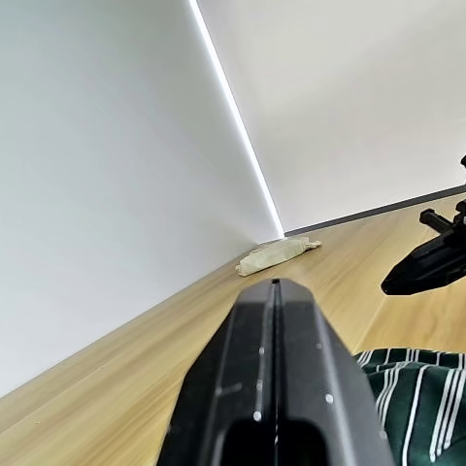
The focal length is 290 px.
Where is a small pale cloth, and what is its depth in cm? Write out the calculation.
Position in the image: (288, 248)
Edge pixels: (236, 268), (309, 240)
Apparent size = sqrt((309 - 236)^2 + (268 - 240)^2) = 78 px
Real size: about 20.5 cm
Distance from the camera = focal length * real size / apparent size = 290 * 20.5 / 78 = 76.2 cm
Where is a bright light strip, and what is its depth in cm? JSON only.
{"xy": [206, 38], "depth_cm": 94.0}
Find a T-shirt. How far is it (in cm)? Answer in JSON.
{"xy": [452, 408], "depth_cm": 20.1}
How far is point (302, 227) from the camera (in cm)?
103.7
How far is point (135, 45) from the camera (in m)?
0.79
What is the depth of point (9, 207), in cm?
56.4
